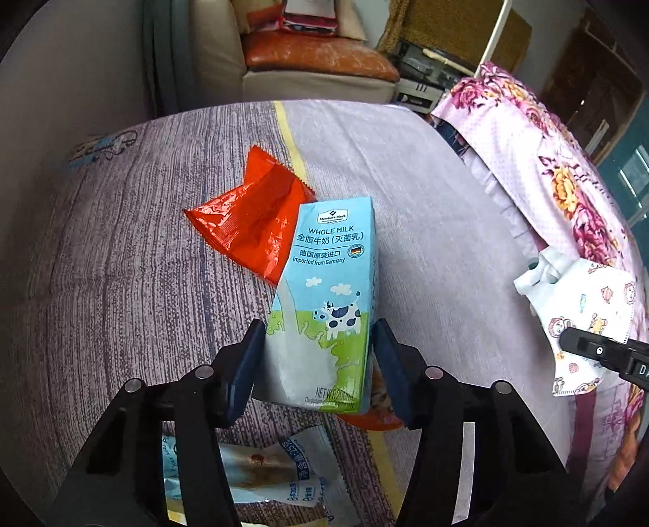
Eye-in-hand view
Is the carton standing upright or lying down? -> Lying down
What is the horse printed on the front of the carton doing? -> The animal printed on the carton is a black-and-white cow, not a horse, and it is standing on grass.
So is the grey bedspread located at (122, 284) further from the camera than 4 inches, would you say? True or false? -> true
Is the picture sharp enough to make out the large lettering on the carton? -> Yes, the middle of the picture is sharp enough to read the carton's large lettering.
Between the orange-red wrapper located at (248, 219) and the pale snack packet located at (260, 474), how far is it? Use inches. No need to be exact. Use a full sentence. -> The 3D distance between the pale snack packet located at (260, 474) and the orange-red wrapper located at (248, 219) comes to 6 inches.
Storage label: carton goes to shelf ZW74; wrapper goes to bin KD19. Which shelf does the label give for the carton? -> Shelf ZW74
